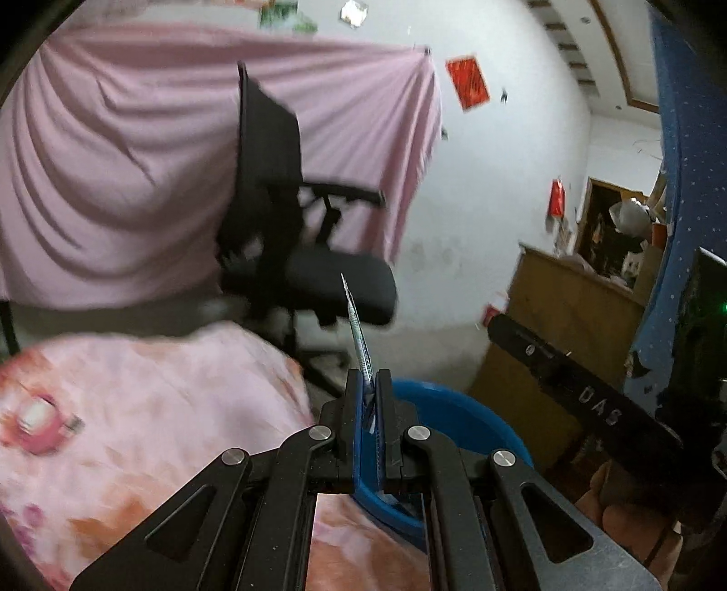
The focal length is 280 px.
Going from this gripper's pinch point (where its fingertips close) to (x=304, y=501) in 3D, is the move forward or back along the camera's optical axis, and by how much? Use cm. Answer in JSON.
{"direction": "back", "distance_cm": 7.9}

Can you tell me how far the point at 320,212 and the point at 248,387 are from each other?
907 millimetres

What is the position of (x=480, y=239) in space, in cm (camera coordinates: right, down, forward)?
(78.2, -45.2, 171.9)

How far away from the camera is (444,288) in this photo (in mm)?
1718

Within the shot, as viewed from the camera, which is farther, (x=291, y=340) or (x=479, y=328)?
(x=479, y=328)

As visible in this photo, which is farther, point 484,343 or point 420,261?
point 484,343

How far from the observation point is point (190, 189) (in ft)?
2.352

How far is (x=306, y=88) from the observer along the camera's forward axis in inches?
30.55

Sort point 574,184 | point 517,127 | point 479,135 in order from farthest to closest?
1. point 574,184
2. point 517,127
3. point 479,135

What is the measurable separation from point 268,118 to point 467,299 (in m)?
1.728

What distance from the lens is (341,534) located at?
0.431 feet

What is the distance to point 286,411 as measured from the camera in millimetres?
226

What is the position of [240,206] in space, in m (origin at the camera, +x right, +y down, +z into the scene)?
(-0.255, -0.207, 0.507)

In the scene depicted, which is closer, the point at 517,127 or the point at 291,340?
the point at 291,340

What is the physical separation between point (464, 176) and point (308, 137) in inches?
37.68

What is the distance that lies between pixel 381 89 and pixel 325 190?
893mm

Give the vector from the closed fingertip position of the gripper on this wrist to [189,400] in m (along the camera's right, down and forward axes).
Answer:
(-0.150, 0.046, 0.065)

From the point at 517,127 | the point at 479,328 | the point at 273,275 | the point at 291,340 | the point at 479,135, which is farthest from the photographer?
the point at 479,328

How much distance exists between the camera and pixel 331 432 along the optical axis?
7.8 cm

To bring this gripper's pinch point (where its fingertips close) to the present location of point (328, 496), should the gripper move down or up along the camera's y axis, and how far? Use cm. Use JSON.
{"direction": "down", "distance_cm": 9.7}

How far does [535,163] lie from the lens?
1.757m

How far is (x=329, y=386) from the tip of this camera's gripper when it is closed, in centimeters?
75.3

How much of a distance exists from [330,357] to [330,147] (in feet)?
2.865

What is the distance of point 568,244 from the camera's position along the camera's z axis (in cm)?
273.6

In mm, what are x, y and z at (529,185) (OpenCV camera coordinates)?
(1341, -982, 1820)

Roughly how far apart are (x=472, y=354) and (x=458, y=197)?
3.161 feet

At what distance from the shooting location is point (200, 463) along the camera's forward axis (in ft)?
0.490
